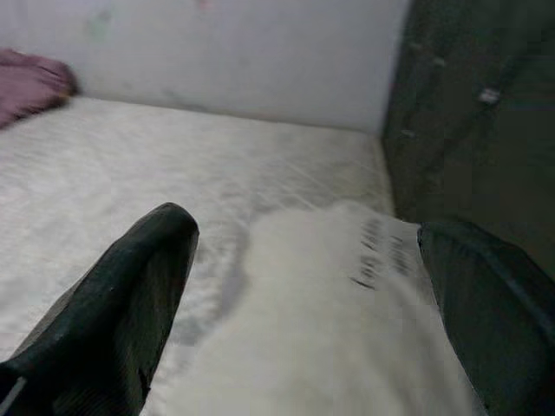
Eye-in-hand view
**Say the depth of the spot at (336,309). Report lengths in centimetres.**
approximately 36.5 centimetres

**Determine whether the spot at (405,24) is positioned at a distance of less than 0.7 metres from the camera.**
nope

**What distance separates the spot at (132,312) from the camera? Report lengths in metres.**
approximately 0.064 metres

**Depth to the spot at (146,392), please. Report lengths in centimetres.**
approximately 7.3 centimetres

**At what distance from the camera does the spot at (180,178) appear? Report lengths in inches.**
approximately 36.1 inches

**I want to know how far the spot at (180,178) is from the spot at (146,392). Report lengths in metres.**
approximately 0.880 metres

